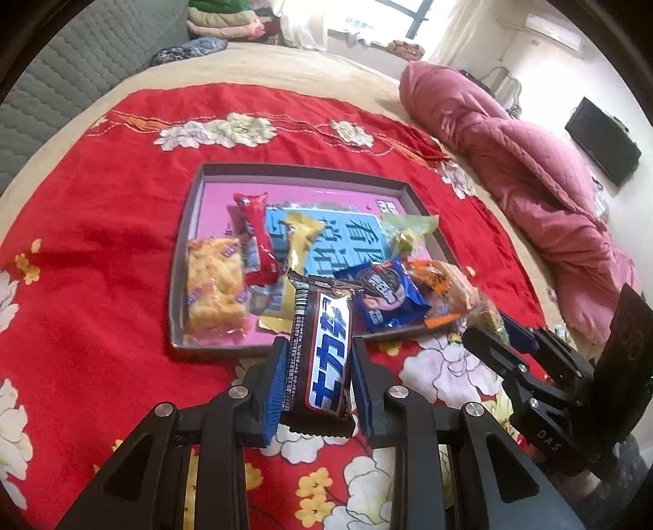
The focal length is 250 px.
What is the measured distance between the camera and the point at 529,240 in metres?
0.511

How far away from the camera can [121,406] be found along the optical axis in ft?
0.399

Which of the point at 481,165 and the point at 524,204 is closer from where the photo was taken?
the point at 524,204

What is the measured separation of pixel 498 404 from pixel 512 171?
2.156 feet

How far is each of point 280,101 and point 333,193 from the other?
1.051 feet

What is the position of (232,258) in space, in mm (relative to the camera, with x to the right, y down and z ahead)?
(-72, -17, 196)

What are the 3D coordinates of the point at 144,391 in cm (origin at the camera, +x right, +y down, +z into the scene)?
(-12.8, 8.1, 13.6)

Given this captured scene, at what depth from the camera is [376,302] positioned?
214 millimetres

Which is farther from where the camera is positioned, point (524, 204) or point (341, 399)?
point (524, 204)

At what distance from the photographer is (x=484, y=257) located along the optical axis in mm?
360

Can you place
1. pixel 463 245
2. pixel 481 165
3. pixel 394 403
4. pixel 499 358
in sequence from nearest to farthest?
pixel 394 403 < pixel 499 358 < pixel 463 245 < pixel 481 165

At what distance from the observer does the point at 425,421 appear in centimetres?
6.1

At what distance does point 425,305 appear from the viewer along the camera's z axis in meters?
0.208

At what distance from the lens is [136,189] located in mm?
229

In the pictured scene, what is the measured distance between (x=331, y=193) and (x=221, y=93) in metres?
0.376

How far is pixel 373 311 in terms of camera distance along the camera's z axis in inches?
8.26

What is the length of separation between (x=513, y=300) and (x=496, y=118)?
558 mm
